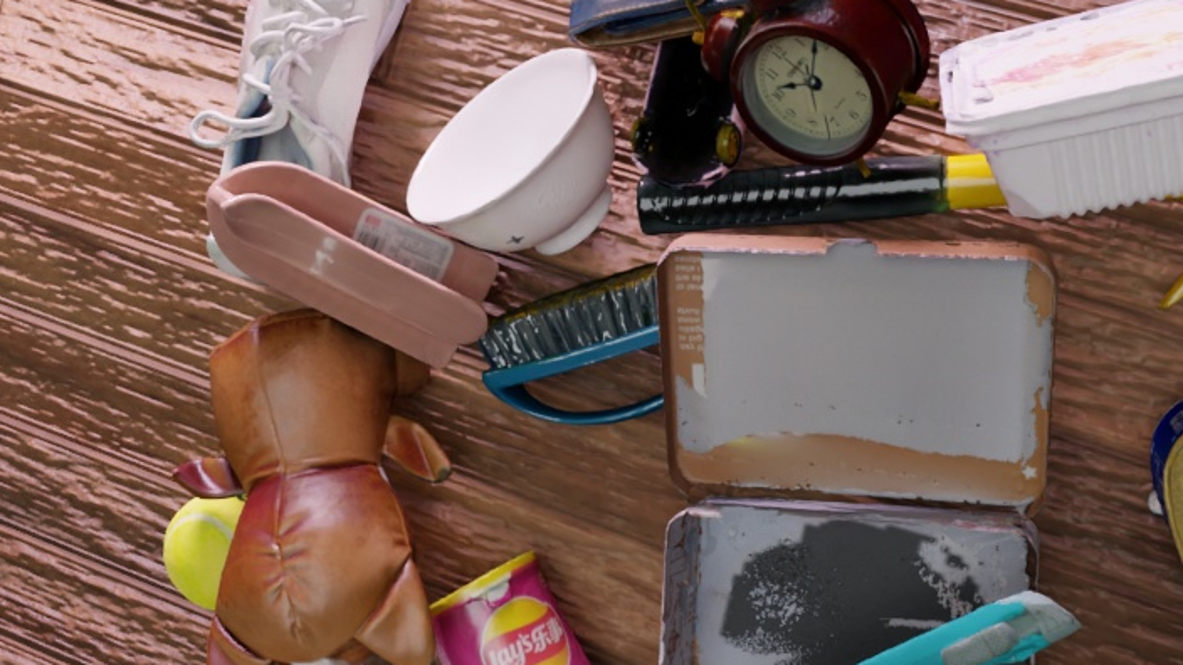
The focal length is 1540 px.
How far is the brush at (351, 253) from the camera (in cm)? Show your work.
Edge pixels: (206, 194), (487, 326)
Actual size parallel to the image plane ≈ 15.2 cm
Apparent size = √((487 - 206)² + (326 - 194)²) = 310 px
Depth = focal length · actual size / apparent size = 1540 · 15.2 / 310 = 75.5 cm
